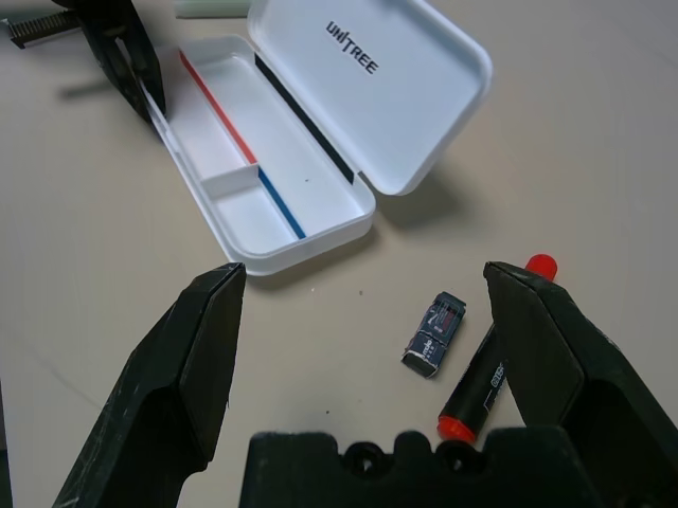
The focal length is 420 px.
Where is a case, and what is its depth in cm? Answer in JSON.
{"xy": [354, 90], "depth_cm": 23.9}
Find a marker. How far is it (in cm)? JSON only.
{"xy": [464, 413], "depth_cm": 19.1}
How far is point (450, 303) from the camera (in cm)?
22.5
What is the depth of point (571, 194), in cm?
29.3
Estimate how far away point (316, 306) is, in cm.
22.6
